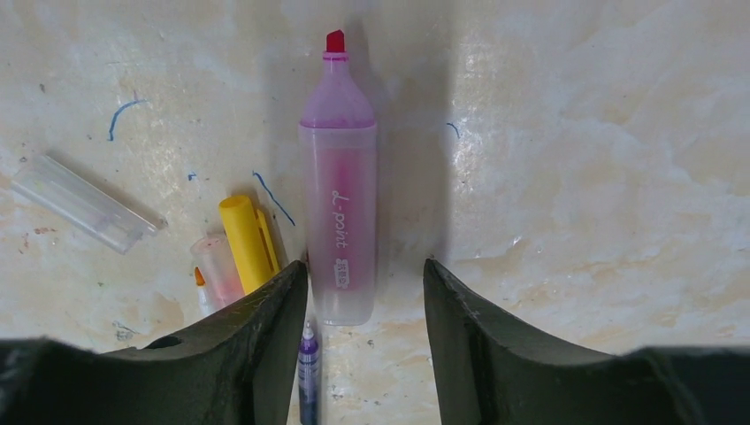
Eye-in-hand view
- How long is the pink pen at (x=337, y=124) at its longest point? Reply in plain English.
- The physical length of the pink pen at (x=337, y=124) comes to roughly 3.9 in.
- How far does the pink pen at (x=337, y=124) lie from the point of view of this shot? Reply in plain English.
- By my estimate, the pink pen at (x=337, y=124) is 4.3 in from the camera.
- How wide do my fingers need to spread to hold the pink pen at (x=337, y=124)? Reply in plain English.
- Measured across, the pink pen at (x=337, y=124) comes to 0.9 in.
